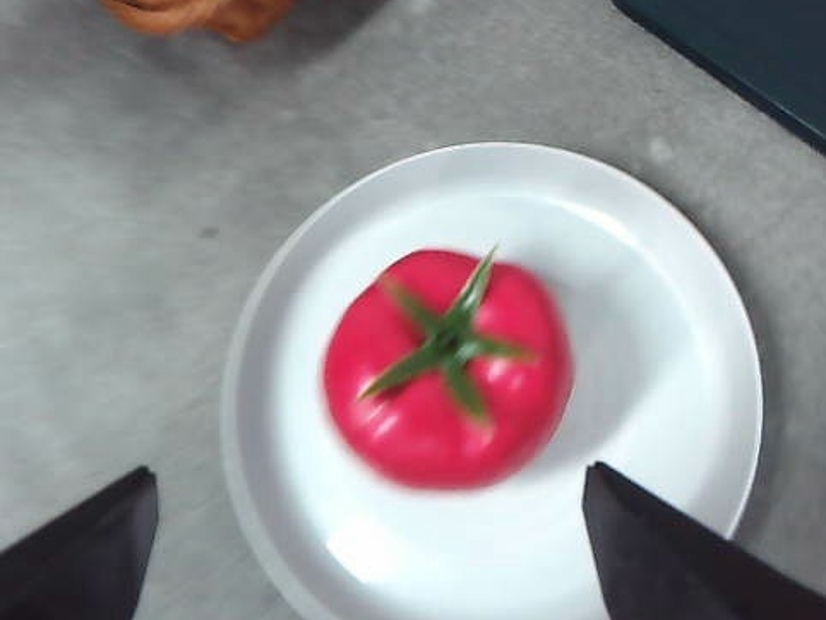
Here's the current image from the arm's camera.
The tomato has a width of 0.078 meters.
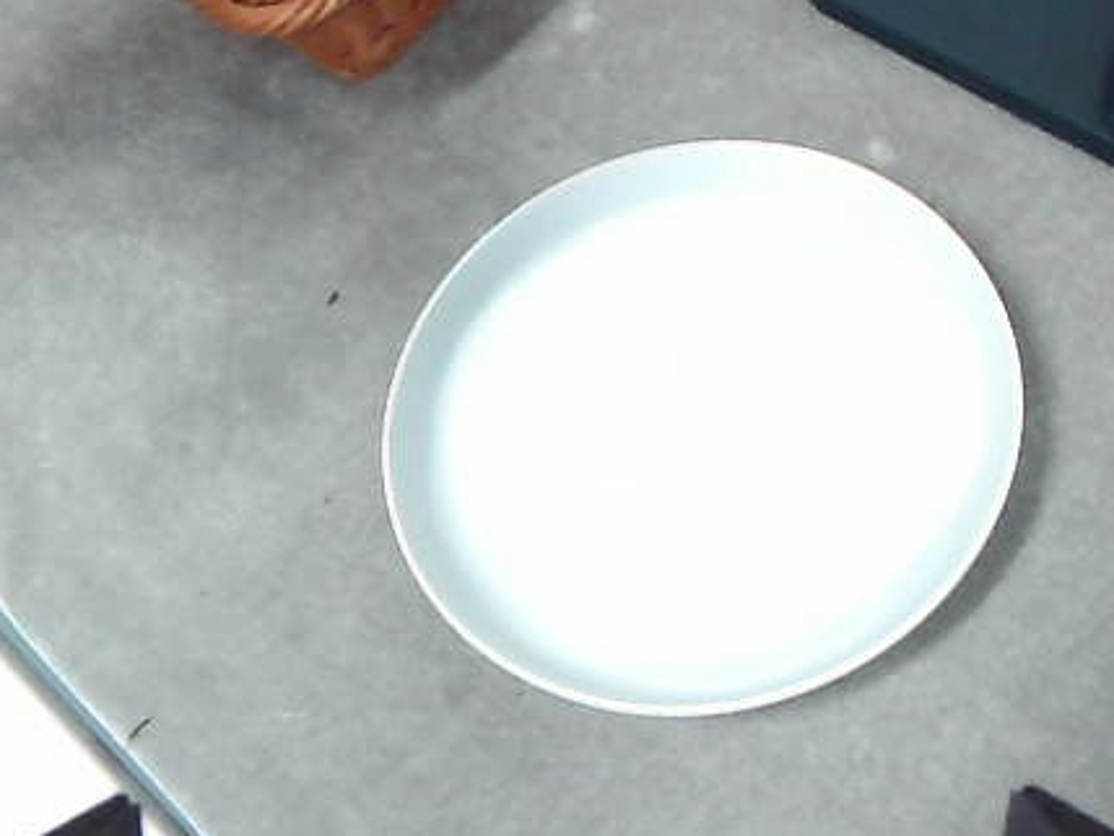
The plate has a width of 0.184 meters.
